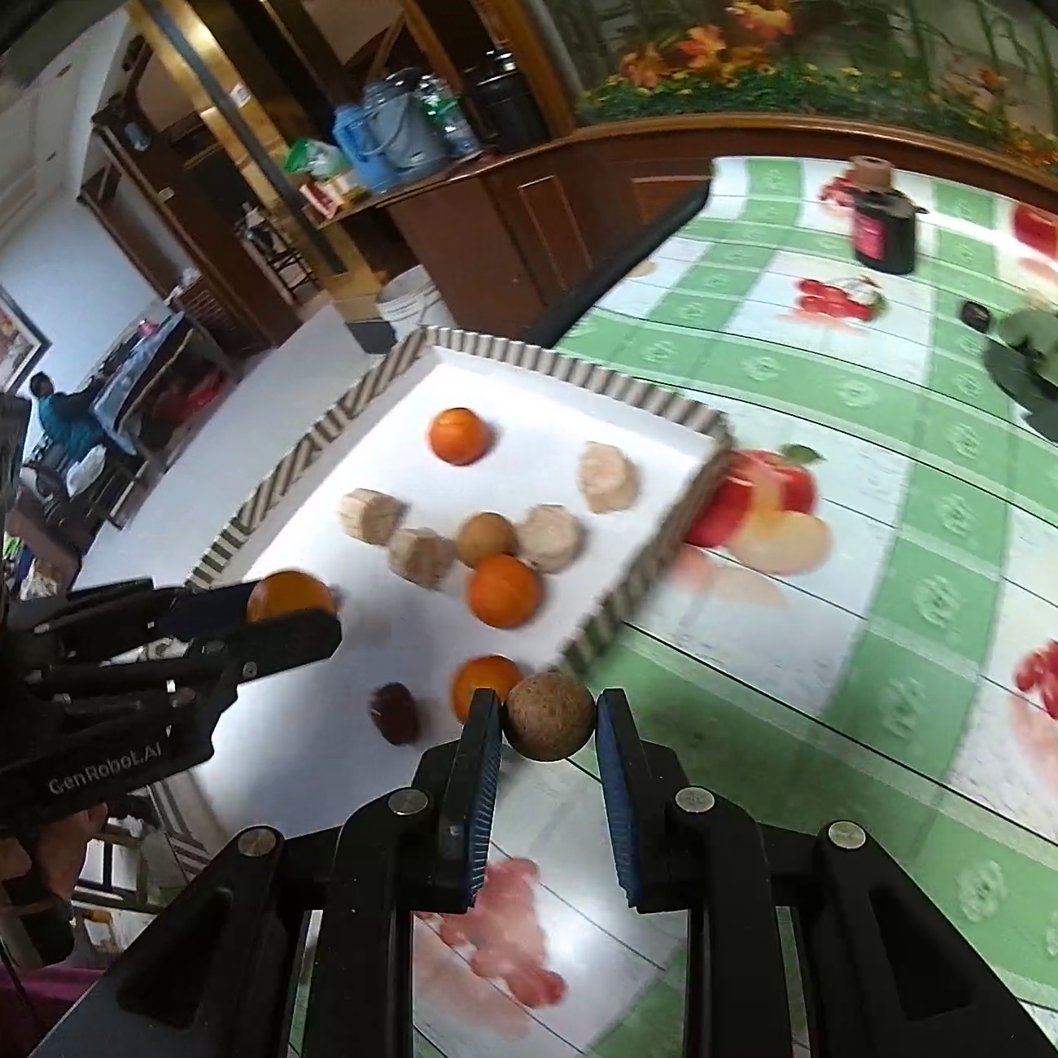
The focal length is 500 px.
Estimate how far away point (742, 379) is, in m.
0.256
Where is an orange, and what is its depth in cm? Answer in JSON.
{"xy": [287, 593], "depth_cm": 16.6}
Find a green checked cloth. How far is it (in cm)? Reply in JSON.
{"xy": [900, 570], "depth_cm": 17.4}
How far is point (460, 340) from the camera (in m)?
0.294
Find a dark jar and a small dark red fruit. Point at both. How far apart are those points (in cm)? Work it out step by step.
Dark jar: at (885, 228), depth ~ 23.3 cm
Small dark red fruit: at (395, 710), depth ~ 20.4 cm
Offset in the image plane ~ 44.4 cm
Depth offset = 23.3 - 20.4 = 2.9 cm
Straight-line distance = sqrt(offset in the image plane**2 + depth offset**2) = sqrt(44.4**2 + 2.9**2) = 44.5 cm
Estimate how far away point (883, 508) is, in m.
0.189
